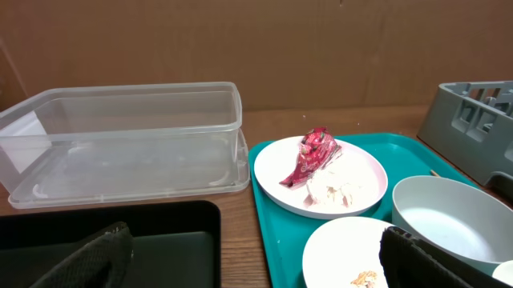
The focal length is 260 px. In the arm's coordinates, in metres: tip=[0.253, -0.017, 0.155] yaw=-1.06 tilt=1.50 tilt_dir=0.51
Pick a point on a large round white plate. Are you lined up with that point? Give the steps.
Large round white plate: pixel (275, 162)
Where the gripper would land if lowered vertically: below the picture
Gap right in the picture ~ 0.030 m
Gap up in the picture ~ 0.277 m
Picture right, in the arm's axes = (cos(yaw), sin(yaw)) = (cos(-1.06), sin(-1.06)) = (0.489, -0.872)
Picture up, in the arm's axes = (-sin(yaw), cos(yaw)) = (0.872, 0.489)
Move = gap right * picture right + gap up * picture up = 0.030 * (0.489, -0.872) + 0.277 * (0.872, 0.489) = (0.256, 0.109) m
New position = tip + move = (0.253, -0.017) + (0.256, 0.109) = (0.509, 0.092) m
Length of the move = sqrt(0.256**2 + 0.109**2) = 0.278 m
Lined up (within 0.02 m)? 0.278 >= 0.02, so no
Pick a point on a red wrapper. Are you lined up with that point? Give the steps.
Red wrapper: pixel (319, 147)
Where the gripper would land if lowered vertically: below the picture
Gap right in the picture ~ 0.098 m
Gap up in the picture ~ 0.283 m
Picture right, in the arm's axes = (cos(yaw), sin(yaw)) = (cos(-1.06), sin(-1.06)) = (0.489, -0.872)
Picture up, in the arm's axes = (-sin(yaw), cos(yaw)) = (0.872, 0.489)
Move = gap right * picture right + gap up * picture up = 0.098 * (0.489, -0.872) + 0.283 * (0.872, 0.489) = (0.295, 0.053) m
New position = tip + move = (0.253, -0.017) + (0.295, 0.053) = (0.548, 0.036) m
Length of the move = sqrt(0.295**2 + 0.053**2) = 0.300 m
Lined up (within 0.02 m)? 0.300 >= 0.02, so no
